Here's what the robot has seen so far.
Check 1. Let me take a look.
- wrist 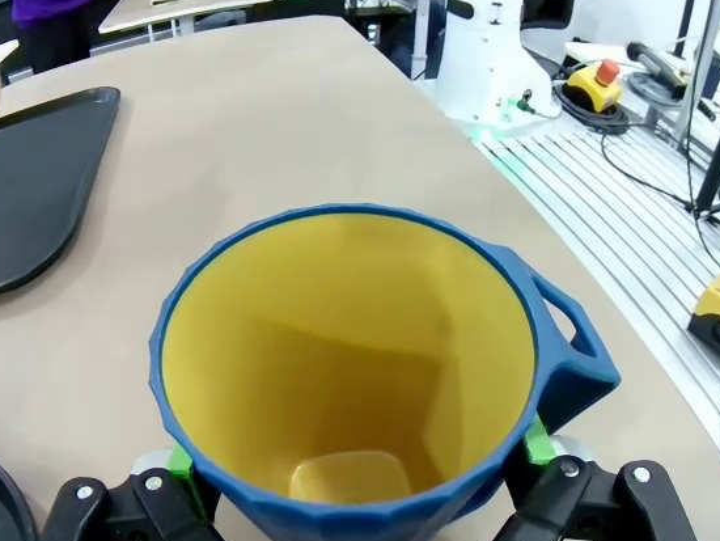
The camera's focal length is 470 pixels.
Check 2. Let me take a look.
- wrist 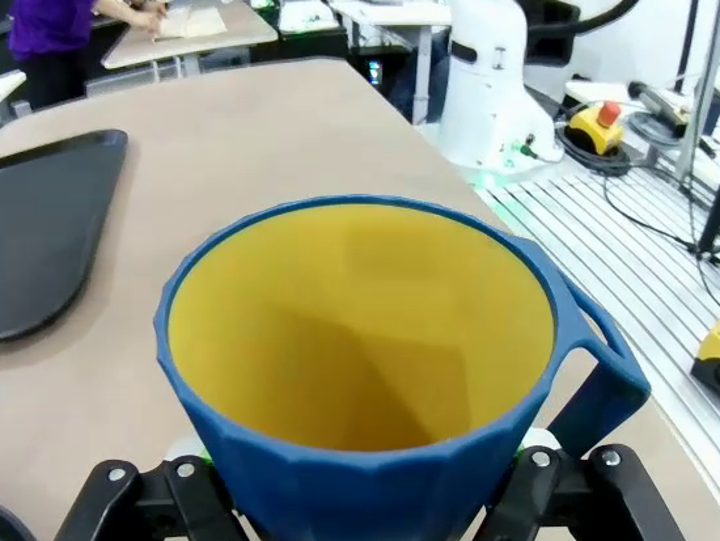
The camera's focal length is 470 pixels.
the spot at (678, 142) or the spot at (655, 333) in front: spot at (655, 333)
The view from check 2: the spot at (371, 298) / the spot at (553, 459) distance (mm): 64
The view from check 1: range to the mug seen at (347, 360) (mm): 145
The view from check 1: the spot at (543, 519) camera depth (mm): 77
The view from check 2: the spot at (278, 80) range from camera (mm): 647
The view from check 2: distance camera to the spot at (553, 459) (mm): 94
